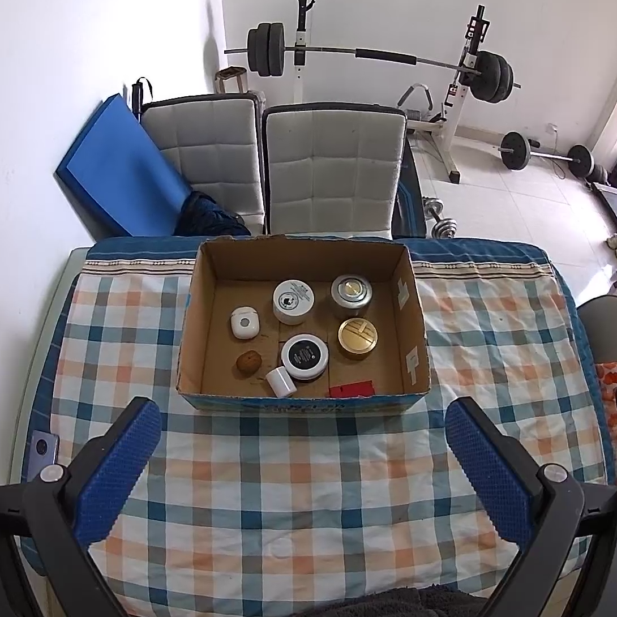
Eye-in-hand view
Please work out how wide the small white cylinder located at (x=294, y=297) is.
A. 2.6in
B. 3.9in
A
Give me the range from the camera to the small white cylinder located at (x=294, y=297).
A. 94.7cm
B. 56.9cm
B
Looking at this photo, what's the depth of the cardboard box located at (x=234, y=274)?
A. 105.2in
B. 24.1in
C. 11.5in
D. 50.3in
B
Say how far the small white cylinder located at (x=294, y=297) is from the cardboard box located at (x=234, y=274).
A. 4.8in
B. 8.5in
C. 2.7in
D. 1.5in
A
